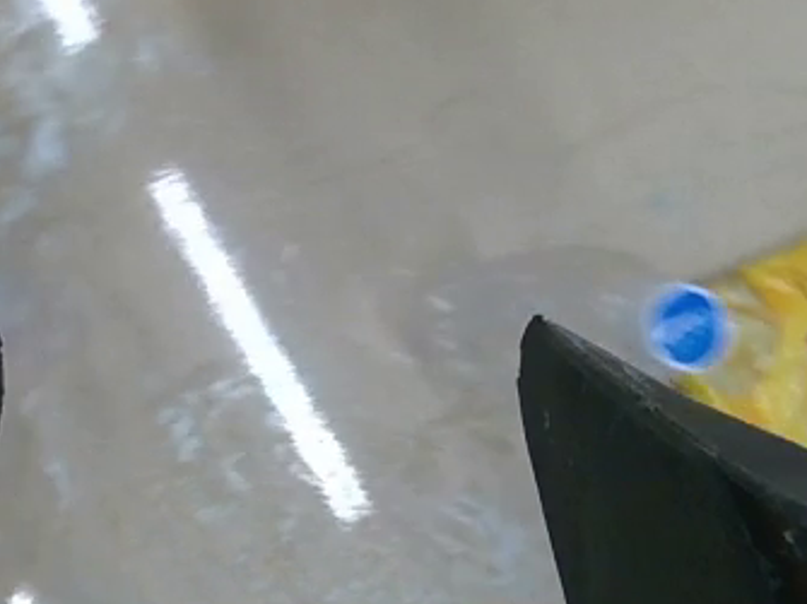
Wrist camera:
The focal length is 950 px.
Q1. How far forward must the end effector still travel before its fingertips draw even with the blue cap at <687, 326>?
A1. About 9.9 cm.

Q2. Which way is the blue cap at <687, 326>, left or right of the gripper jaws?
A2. Right.

